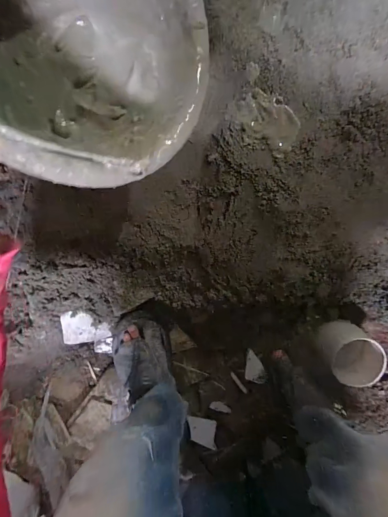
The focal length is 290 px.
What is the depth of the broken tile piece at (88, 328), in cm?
53.9
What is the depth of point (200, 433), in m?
0.588
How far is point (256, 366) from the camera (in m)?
0.572
